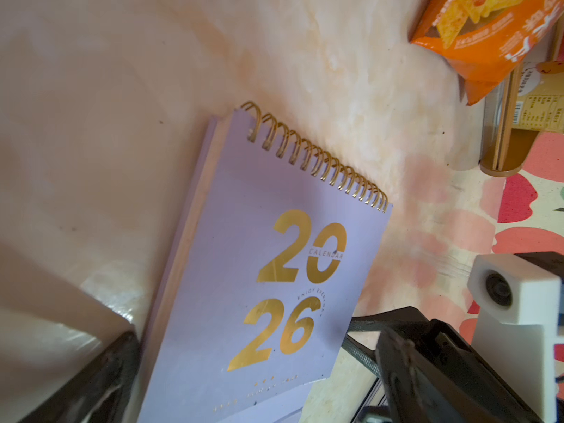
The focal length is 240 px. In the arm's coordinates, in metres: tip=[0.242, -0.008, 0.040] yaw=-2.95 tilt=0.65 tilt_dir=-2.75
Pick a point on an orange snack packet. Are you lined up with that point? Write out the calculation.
Orange snack packet: pixel (484, 34)
Spot straight below the gripper: (233, 316)
Gap right in the image ≈ 0.184 m
Gap up in the image ≈ 0.125 m
Image right, in the arm's axes = (cos(yaw), sin(yaw)) = (cos(-2.95), sin(-2.95)) = (-0.982, -0.190)
Image up, in the arm's axes = (-sin(yaw), cos(yaw)) = (0.190, -0.982)
Move = gap right * image right + gap up * image up = 0.184 * (-0.982, -0.190) + 0.125 * (0.190, -0.982) = (-0.157, -0.158) m
Goal = tip + move = (0.242, -0.008) + (-0.157, -0.158) = (0.085, -0.166) m
Distance to move = sqrt((-0.157)^2 + (-0.158)^2) = 0.223 m
Lined up (within 0.02 m)? 0.223 >= 0.02, so no
